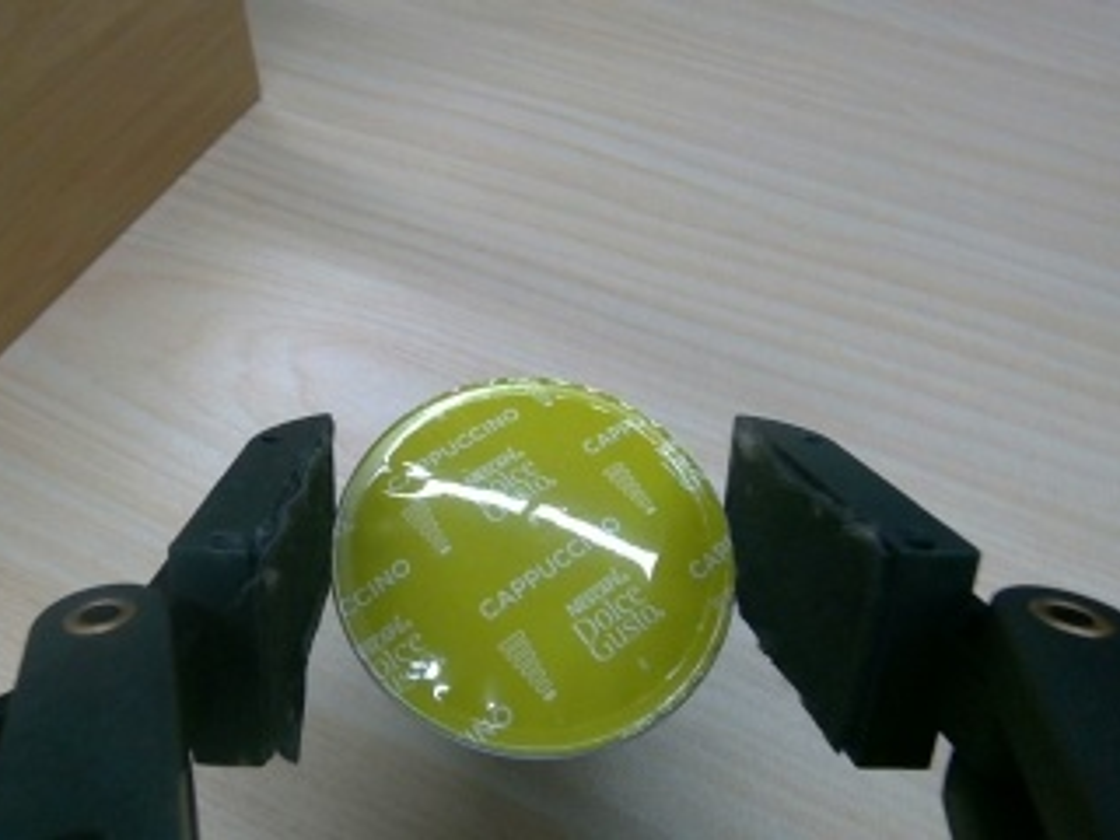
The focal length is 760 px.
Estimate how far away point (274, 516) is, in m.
0.076
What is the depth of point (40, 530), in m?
0.154
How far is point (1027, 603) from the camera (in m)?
0.064
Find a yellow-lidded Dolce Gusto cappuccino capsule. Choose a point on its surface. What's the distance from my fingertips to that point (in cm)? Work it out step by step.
Where the fingertips would meet: at (524, 464), depth ≈ 11.2 cm
Yellow-lidded Dolce Gusto cappuccino capsule: at (533, 568), depth ≈ 8.3 cm
Ahead = object depth − fingertip depth = 8.3 − 11.2 = -2.9 cm
Right of the fingertips ≈ -0.1 cm
Down from the fingertips ≈ 1.0 cm
Total distance = √(ahead² + right² + down²) = √((-2.9)² + (-0.1)² + 1.0²) = 3.1 cm
